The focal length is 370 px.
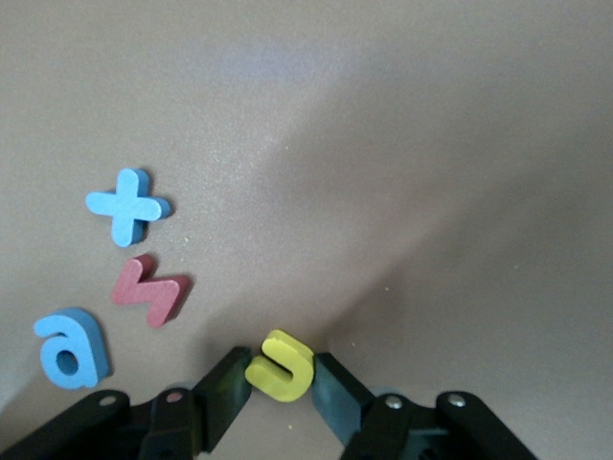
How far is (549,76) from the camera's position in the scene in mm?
125

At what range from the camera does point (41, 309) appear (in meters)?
0.161

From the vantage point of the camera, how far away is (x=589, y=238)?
13.2 centimetres

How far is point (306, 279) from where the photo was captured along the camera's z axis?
0.146 meters

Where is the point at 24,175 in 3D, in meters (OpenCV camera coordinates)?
(-0.118, -0.023, 0.152)

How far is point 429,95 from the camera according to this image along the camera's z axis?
5.14 inches

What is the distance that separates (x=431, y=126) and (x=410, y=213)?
0.032 m

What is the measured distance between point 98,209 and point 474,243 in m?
0.143

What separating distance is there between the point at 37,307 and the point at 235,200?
0.102m

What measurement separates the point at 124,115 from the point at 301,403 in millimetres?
136

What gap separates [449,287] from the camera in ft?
0.461

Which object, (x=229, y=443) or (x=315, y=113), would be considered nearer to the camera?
(x=315, y=113)

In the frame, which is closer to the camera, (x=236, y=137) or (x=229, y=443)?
(x=236, y=137)

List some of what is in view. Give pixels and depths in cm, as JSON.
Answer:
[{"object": "blue cross", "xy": [126, 205], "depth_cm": 14.0}, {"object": "blue letter", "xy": [69, 347], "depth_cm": 15.4}, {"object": "red zigzag", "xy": [146, 289], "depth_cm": 14.5}]

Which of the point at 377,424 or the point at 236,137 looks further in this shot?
the point at 236,137

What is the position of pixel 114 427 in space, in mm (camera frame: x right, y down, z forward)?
(-53, 53, 99)

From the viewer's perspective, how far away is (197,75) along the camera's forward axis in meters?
0.138

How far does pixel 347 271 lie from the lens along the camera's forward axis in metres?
0.144
